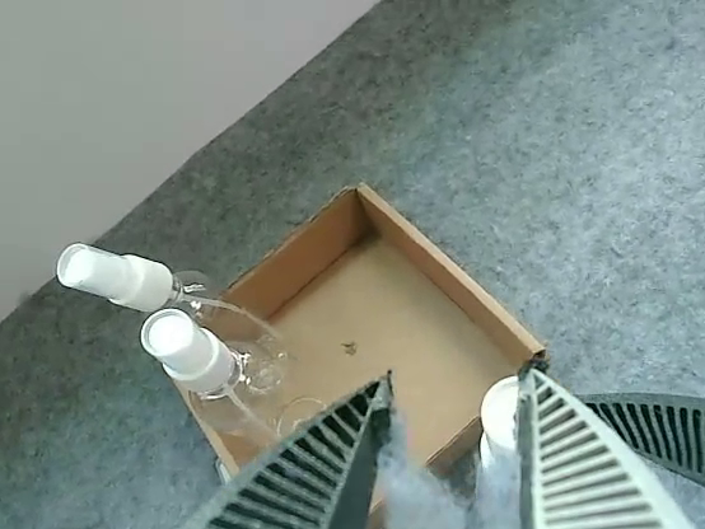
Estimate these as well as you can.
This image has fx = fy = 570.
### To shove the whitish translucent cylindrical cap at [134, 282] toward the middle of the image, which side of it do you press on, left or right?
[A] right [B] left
B

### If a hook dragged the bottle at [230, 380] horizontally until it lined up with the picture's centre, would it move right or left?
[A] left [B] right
B

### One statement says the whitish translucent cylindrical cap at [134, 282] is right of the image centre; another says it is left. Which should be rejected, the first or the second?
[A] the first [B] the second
A

